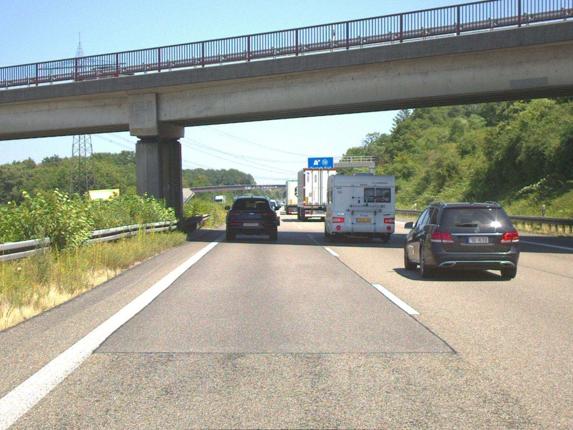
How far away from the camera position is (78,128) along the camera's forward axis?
181 feet

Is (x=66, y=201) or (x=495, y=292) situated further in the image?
(x=66, y=201)

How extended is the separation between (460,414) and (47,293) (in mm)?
11599

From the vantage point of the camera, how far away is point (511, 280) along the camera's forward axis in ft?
77.1

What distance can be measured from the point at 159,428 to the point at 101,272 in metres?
15.8

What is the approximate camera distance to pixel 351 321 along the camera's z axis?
50.9 ft

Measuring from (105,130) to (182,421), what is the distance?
173ft

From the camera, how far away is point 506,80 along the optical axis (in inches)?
1515

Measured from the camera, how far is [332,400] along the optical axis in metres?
9.45

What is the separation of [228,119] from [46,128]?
787cm

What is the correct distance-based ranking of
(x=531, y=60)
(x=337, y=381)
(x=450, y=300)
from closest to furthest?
(x=337, y=381), (x=450, y=300), (x=531, y=60)

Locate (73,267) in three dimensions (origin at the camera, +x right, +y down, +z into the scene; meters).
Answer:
(-3.84, 0.95, 22.14)

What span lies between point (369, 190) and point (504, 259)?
20.9 m

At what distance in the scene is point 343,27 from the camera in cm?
4341

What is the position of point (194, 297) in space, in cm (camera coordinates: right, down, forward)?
(-145, 128, 1928)

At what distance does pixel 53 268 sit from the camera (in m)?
21.2

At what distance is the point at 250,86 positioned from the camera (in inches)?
1813

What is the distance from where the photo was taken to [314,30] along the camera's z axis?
43208mm

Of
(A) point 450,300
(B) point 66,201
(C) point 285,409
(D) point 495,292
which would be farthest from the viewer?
(B) point 66,201

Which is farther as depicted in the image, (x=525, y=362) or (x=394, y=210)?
(x=394, y=210)

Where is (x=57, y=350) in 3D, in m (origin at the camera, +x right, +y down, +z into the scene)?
(-2.32, 1.36, 12.41)

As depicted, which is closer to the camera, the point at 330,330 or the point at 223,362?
the point at 223,362

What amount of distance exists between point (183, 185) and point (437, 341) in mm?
44004
